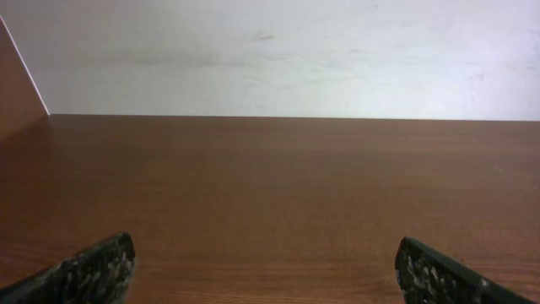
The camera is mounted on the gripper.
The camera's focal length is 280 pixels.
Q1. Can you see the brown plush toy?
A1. Nope.

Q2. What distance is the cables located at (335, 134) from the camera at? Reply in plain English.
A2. No cables in view, so I can't say.

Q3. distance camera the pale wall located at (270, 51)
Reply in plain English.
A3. The pale wall located at (270, 51) sits about 55.7 centimeters away.

